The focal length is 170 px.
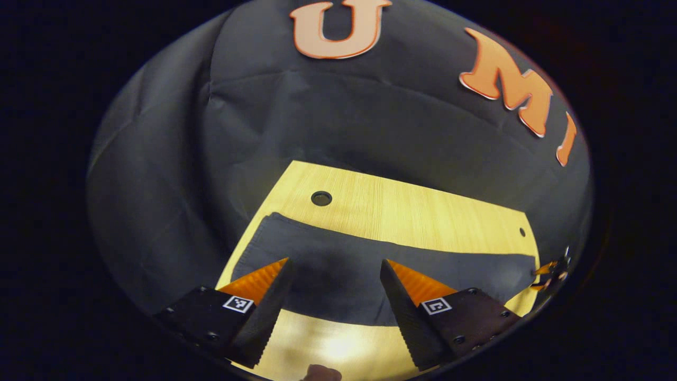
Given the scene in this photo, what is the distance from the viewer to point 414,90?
0.37m

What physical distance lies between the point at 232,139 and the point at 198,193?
31.2cm

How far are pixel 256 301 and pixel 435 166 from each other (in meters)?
0.66

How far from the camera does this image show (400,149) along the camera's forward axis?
53.7 cm

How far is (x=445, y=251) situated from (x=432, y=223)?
10.2 cm

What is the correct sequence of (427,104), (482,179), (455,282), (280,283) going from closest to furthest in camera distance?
(280,283) < (455,282) < (427,104) < (482,179)

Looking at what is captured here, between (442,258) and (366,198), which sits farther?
(366,198)

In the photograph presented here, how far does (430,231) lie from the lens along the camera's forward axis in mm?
389

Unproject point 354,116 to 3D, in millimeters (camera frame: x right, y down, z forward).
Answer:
(51, -279, 481)

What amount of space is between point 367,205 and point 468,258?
336 mm

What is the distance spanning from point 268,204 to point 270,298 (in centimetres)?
34.5

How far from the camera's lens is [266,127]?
54.5cm

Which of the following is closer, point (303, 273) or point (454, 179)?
point (303, 273)

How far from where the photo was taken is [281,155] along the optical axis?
635 millimetres

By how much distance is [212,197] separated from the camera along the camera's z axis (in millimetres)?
658

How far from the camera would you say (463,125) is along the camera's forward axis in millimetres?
389

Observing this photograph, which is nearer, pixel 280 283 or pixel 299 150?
pixel 280 283

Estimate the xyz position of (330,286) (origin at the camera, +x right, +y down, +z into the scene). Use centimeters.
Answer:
(-1.3, 18.2, 25.3)

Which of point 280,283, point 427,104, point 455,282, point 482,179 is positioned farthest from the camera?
point 482,179

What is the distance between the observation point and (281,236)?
1.066ft

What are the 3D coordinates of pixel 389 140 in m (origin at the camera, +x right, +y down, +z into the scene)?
(0.173, -0.203, 0.522)

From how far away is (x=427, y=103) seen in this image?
38.4 cm

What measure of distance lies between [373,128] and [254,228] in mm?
472
